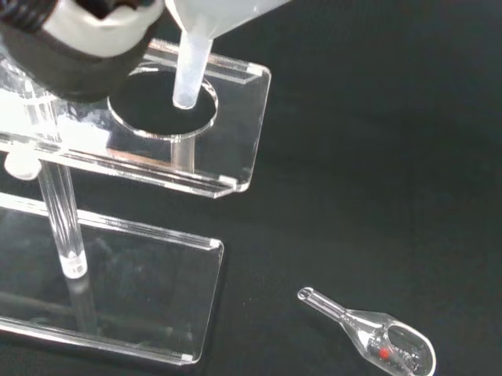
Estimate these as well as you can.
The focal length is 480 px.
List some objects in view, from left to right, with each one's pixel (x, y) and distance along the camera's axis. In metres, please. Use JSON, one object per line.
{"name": "clear acrylic rack", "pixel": [68, 275], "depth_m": 0.335}
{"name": "clear glass flask", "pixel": [394, 346], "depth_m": 0.341}

